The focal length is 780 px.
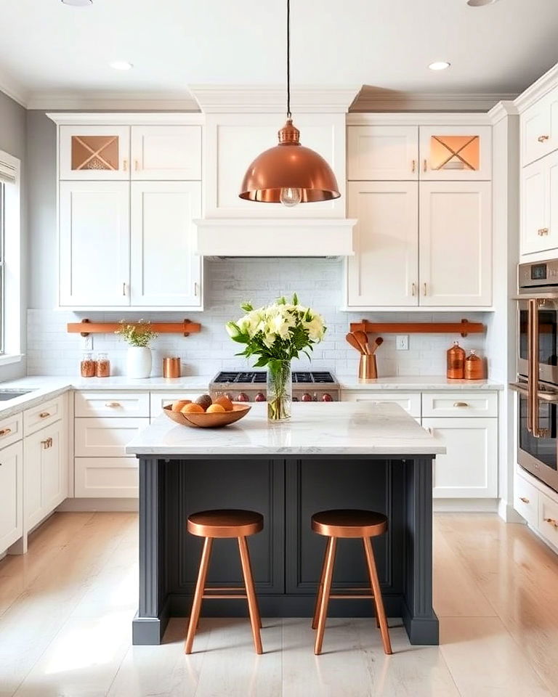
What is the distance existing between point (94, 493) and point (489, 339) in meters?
2.92

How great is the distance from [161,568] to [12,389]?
208 centimetres

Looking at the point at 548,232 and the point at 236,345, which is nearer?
the point at 548,232

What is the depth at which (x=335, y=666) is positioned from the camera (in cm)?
295

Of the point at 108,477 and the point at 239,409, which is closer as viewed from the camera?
the point at 239,409

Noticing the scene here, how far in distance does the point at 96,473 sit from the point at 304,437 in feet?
8.16

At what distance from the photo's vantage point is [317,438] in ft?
10.0

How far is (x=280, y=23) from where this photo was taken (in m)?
4.11

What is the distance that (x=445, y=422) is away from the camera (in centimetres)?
512

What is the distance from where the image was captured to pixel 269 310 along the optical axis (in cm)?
331

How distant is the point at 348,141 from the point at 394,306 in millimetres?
1154

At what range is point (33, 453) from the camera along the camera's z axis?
4418 mm

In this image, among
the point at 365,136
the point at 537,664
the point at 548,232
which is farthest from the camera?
the point at 365,136

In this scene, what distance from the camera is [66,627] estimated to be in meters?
3.33

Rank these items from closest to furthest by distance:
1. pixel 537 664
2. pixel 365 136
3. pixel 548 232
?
pixel 537 664 → pixel 548 232 → pixel 365 136

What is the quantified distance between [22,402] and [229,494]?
1424mm

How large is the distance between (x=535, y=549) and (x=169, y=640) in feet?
7.45

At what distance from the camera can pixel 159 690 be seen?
274 centimetres

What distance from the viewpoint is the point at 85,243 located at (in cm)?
529

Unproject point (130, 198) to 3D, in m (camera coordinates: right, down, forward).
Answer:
(-1.01, -1.02, 5.26)

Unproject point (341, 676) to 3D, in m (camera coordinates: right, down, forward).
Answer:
(0.23, 1.21, 2.86)

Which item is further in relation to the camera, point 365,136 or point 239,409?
point 365,136

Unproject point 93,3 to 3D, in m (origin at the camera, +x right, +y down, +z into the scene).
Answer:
(-0.92, -1.71, 3.86)
